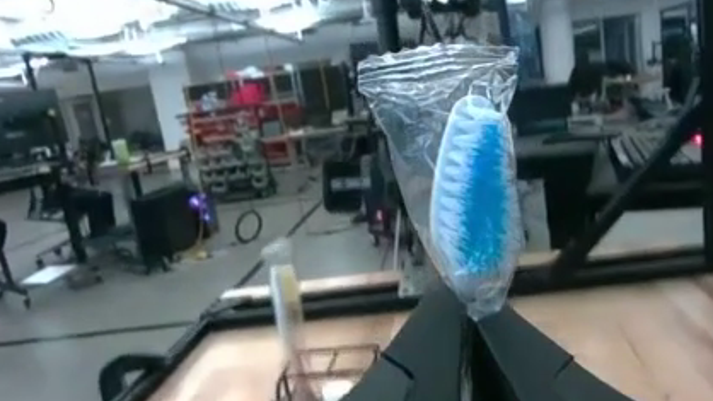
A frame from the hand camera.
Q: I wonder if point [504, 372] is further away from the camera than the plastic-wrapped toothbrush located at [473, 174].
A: No
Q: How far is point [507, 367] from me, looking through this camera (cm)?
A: Approximately 7.0 centimetres.
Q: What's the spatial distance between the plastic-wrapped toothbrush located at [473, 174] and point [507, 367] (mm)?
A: It's about 42 millimetres.
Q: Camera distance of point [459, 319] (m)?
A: It's about 0.089 metres away.
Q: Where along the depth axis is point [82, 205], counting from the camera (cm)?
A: Close to 416.8 centimetres.
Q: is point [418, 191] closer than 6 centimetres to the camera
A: No
